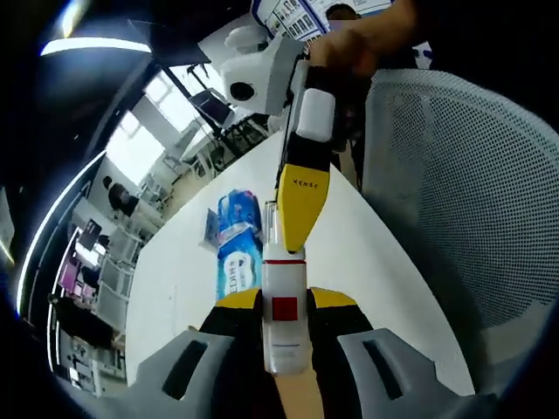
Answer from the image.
### What's the depth to the white tube seen at (285,336)? A rough figure will do.
About 4 inches from the camera.

### Give the depth of point (217,148) relative to the camera. A rough figure will do.
Close to 92 inches.

### From where this photo was taken, how far away is point (151,141)? A rough figure will do.
Close to 151 inches.

### How far into the scene is point (390,281), counting from the camera? A rough figure will do.
Estimated at 8 inches.

### What's the distance from my viewpoint to point (301,311)? A rough figure will do.
Roughly 4 inches from the viewpoint.

### How distant is point (259,124) from point (217,148)? A rough figure will do.
About 31 inches apart.

